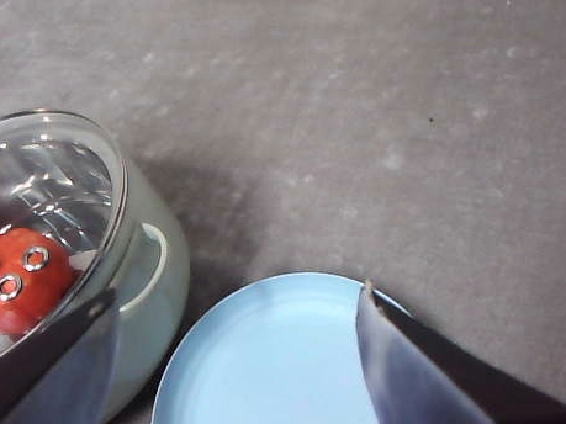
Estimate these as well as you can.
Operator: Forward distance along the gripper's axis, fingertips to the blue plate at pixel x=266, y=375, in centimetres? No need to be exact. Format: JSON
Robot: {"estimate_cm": 21}
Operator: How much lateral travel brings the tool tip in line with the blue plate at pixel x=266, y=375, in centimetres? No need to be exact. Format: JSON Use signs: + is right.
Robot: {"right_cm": 2}
